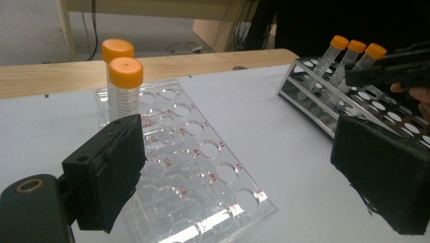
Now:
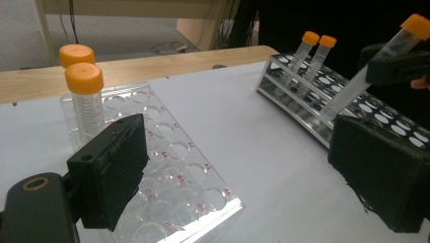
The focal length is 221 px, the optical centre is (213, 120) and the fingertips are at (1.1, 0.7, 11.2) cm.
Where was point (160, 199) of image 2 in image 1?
[193, 197]
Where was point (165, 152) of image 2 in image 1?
[197, 150]
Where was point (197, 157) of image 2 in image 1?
[228, 157]
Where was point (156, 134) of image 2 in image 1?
[187, 131]
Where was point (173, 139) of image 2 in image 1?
[204, 137]
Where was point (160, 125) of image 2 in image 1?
[190, 122]
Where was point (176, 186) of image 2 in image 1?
[209, 185]
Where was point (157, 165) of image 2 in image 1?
[189, 163]
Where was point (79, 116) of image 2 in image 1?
[115, 110]
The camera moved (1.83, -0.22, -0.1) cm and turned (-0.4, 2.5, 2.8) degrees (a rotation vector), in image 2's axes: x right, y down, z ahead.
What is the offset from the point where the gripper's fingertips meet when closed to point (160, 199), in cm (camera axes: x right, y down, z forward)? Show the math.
Same point in image 1: (193, 197)
Lens distortion: small
With the camera's turn undone = (193, 197) rotated by (0.4, -2.5, -2.8) degrees = (187, 197)
Disparity in x = 187 - 160 = 27 px
Pixels from centre = 187 - 213 = -26 px
Depth = (focal length * move right - pixels from centre * move ahead) / disparity = (221 * 1.83 - (-26) * (-0.1)) / 27 = (404.43 - 2.6) / 27 = 401.83 / 27 = 14.9 cm
Right of the camera = (x - centre x) * depth / focal length = (160 - 213) * 14.9 / 221 = -3.6 cm
Down from the camera = (y - centre y) * depth / focal length = (199 - 120) * 14.9 / 221 = 5.3 cm
From the fingertips = (right, down, depth) - fingertips = (-3.6, 5.3, 14.9) - (1.1, 0.7, 11.2) = (-4.7, 4.6, 3.7) cm
Would closing now pinch that exact spot? no
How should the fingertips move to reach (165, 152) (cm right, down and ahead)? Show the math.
Same point in image 1: (197, 150)
Lens distortion: small
With the camera's turn undone = (197, 150) rotated by (0.4, -2.5, -2.8) degrees = (189, 150)
Disparity in x = 189 - 165 = 24 px
Pixels from centre = 189 - 213 = -24 px
Depth = (focal length * move right - pixels from centre * move ahead) / disparity = (221 * 1.83 - (-24) * (-0.1)) / 24 = (404.43 - 2.4) / 24 = 402.03 / 24 = 16.8 cm
Right of the camera = (x - centre x) * depth / focal length = (165 - 213) * 16.8 / 221 = -3.6 cm
Down from the camera = (y - centre y) * depth / focal length = (152 - 120) * 16.8 / 221 = 2.4 cm
From the fingertips = (right, down, depth) - fingertips = (-3.6, 2.4, 16.8) - (1.1, 0.7, 11.2) = (-4.7, 1.7, 5.6) cm
Would closing now pinch that exact spot? no
